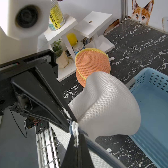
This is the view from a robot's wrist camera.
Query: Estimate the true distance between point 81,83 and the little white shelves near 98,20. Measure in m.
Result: About 0.305m
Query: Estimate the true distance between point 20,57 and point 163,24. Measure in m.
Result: About 0.690m
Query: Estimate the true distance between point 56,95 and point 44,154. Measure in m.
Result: About 0.419m
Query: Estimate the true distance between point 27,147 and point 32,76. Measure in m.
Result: About 0.491m
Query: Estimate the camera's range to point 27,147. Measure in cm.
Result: About 43.8cm
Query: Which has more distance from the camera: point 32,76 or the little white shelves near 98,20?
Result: The little white shelves near 98,20
